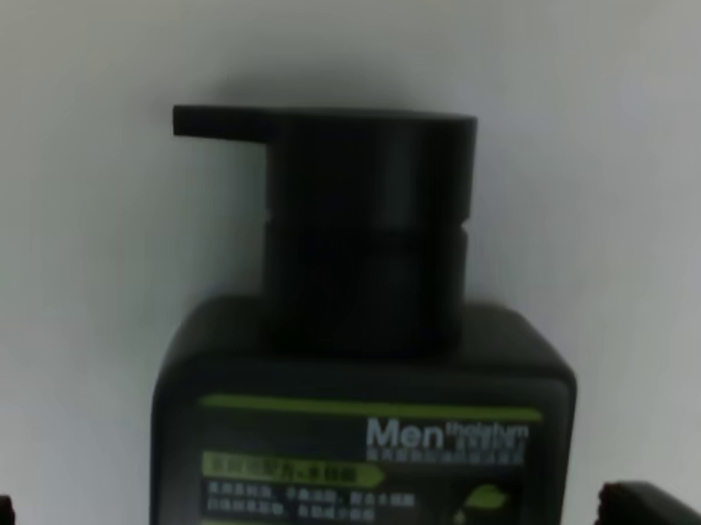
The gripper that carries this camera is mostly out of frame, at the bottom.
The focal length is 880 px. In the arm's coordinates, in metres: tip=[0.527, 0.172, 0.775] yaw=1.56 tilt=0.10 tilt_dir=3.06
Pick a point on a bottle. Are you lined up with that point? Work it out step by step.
Bottle: pixel (361, 501)
Spot straight below the gripper: (303, 481)
Error right in the image: about 0.009 m
Error up in the image: about -0.003 m
Image right, in the arm's axes = (cos(yaw), sin(yaw)) = (cos(1.56), sin(1.56)) = (0.011, 1.000)
Image up, in the arm's axes = (-sin(yaw), cos(yaw)) = (-1.000, 0.011)
Move = error right * image right + error up * image up = 0.009 * (0.011, 1.000) + (-0.003) * (-1.000, 0.011) = (0.003, 0.009) m
New position = tip + move = (0.527, 0.172) + (0.003, 0.009) = (0.530, 0.181) m
Distance to move = sqrt(0.003^2 + 0.009^2) = 0.009 m
Lined up (within 0.02 m)? 0.009 < 0.02, so yes
